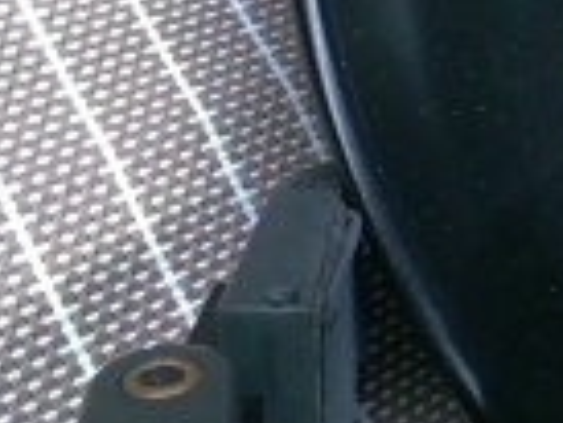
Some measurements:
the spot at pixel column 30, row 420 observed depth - 4 inches
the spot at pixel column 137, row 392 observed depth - 3 inches
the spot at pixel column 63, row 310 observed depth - 4 inches
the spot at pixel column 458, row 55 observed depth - 4 inches
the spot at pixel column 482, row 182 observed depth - 4 inches
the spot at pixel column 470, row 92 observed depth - 4 inches
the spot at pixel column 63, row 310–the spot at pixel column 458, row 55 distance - 2 inches
